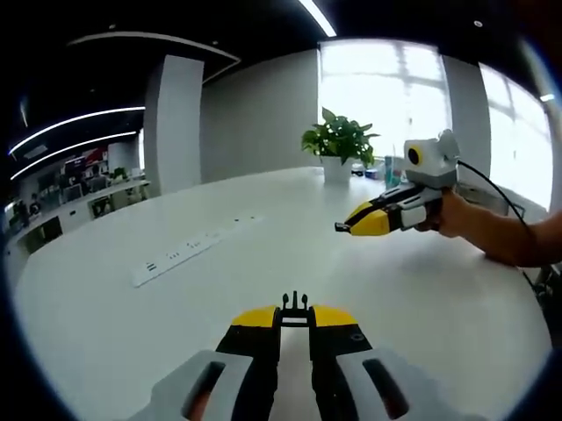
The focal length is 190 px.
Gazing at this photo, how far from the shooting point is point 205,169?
10.907ft

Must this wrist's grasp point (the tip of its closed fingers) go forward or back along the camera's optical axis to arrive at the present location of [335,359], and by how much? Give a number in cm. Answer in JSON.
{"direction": "back", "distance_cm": 7.0}

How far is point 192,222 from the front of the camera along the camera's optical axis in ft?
1.220

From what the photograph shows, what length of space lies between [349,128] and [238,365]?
91.5cm

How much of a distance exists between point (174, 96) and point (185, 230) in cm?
255.6

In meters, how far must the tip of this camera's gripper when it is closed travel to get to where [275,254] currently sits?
0.136

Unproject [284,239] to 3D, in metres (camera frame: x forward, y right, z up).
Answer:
(0.304, -0.007, -0.030)

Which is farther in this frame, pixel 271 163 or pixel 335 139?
pixel 271 163

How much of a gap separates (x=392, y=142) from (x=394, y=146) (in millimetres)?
1511

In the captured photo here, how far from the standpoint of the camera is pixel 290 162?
2.504 metres

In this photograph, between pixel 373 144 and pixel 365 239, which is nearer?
pixel 365 239

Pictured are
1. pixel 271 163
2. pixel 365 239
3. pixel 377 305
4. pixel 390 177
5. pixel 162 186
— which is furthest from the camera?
pixel 271 163

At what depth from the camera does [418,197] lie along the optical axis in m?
0.191

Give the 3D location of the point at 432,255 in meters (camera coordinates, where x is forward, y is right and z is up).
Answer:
(0.237, 0.237, -0.058)

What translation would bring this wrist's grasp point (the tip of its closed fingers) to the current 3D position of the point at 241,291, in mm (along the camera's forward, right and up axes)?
(62, -49, -27)

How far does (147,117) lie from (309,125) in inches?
89.89

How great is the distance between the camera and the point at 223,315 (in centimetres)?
15.3

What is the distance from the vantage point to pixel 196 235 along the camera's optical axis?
0.312 meters

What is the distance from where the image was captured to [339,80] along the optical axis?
74.50 inches

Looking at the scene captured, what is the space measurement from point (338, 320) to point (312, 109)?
257.4 cm

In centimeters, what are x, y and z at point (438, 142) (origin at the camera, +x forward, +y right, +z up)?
(16.7, 19.4, 10.1)

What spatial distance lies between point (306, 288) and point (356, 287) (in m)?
0.057

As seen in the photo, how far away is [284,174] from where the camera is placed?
109.6 centimetres

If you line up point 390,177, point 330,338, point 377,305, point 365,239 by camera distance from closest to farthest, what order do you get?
point 330,338, point 377,305, point 365,239, point 390,177

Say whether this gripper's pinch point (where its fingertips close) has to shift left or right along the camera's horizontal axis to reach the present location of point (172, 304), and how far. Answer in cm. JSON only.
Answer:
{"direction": "left", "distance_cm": 12.1}

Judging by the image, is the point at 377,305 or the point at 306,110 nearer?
the point at 377,305

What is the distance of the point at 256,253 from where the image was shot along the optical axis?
0.259 meters
